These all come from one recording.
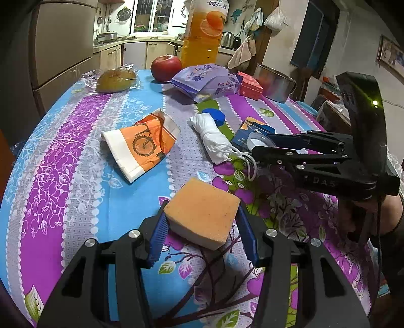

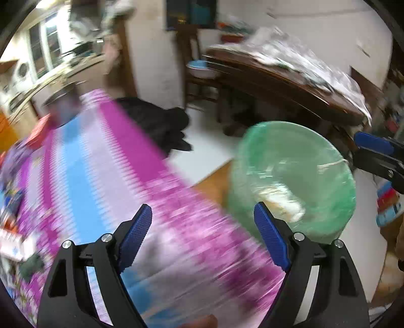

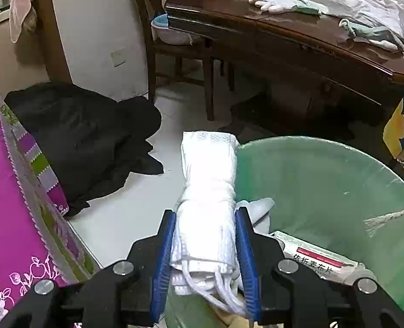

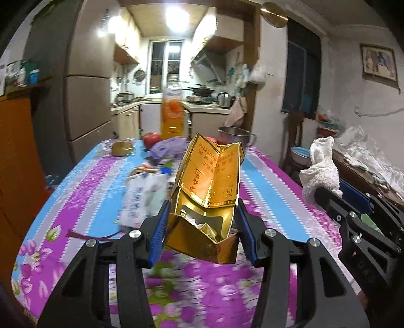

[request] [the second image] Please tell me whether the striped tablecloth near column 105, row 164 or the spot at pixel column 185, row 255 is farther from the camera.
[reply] the striped tablecloth near column 105, row 164
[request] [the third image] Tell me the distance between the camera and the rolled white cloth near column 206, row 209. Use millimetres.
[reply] The camera is 111 millimetres from the rolled white cloth near column 206, row 209.
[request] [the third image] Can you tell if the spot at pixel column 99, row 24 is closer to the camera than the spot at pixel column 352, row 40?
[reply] No
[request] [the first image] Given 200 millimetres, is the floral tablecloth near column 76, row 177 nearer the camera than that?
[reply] Yes
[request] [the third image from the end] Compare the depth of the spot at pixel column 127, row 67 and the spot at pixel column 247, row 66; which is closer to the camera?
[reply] It's the spot at pixel column 247, row 66.
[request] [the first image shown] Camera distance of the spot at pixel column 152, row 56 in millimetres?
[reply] Roughly 1984 millimetres.
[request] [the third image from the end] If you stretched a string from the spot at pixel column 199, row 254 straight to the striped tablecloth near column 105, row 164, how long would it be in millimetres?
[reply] Roughly 186 millimetres.
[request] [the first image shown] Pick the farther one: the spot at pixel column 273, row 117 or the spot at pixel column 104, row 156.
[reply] The spot at pixel column 273, row 117 is farther.
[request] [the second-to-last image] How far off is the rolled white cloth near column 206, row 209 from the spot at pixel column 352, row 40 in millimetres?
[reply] Somewhere around 533 millimetres.
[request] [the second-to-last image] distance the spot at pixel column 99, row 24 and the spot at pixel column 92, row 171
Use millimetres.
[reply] It's about 770 millimetres.
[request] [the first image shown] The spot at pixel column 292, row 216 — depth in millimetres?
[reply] Close to 146 millimetres.
